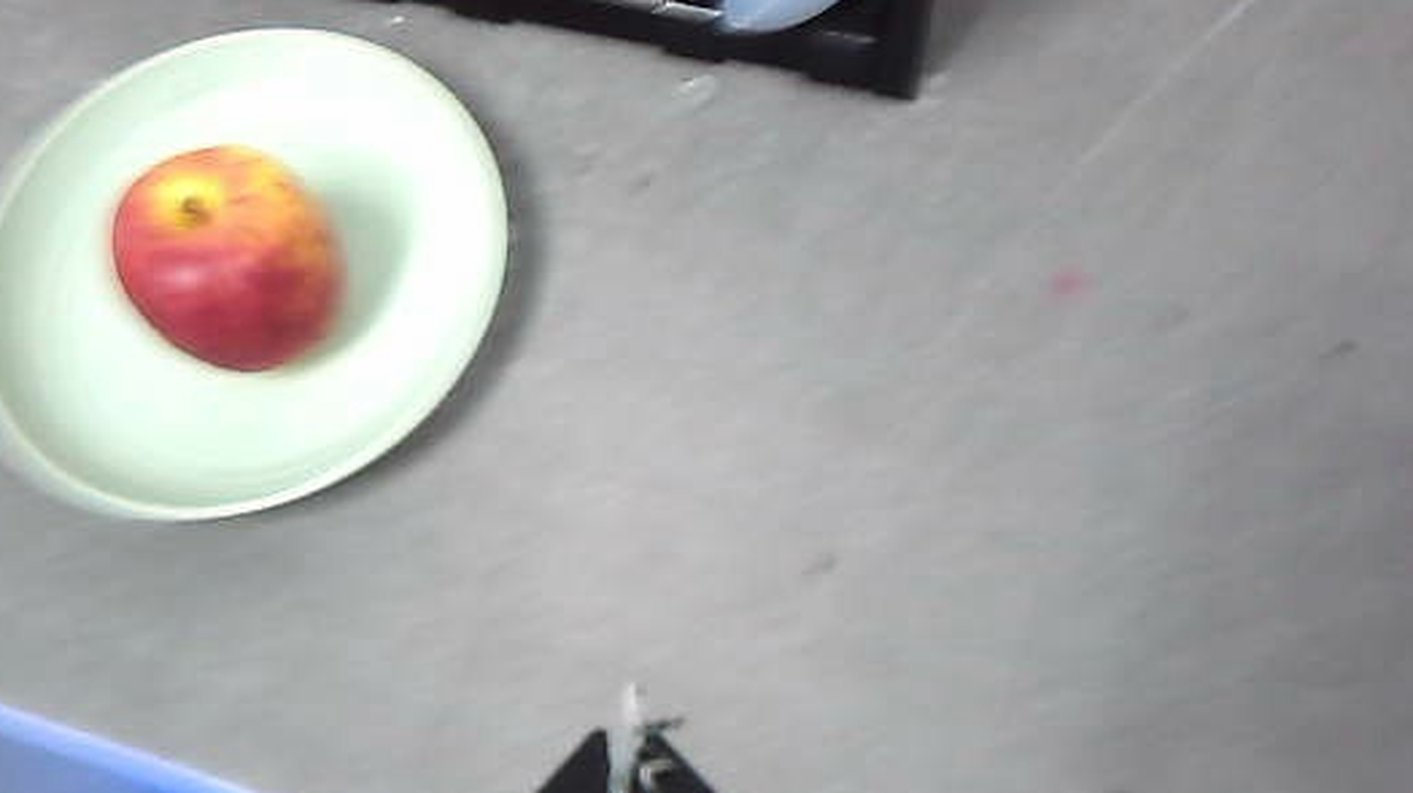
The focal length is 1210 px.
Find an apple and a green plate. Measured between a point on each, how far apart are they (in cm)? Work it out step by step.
Apple: pixel (225, 249), depth ≈ 39.0 cm
Green plate: pixel (125, 424), depth ≈ 44.3 cm
Difference in the image plane ≈ 7.5 cm
Depth difference = 44.3 − 39.0 = 5.3 cm
Total distance = √(difference in the image plane² + depth difference²) = √(7.5² + 5.3²) = 9.2 cm
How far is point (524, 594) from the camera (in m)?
0.41
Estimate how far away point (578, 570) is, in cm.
41.6
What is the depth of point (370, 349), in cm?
44.8
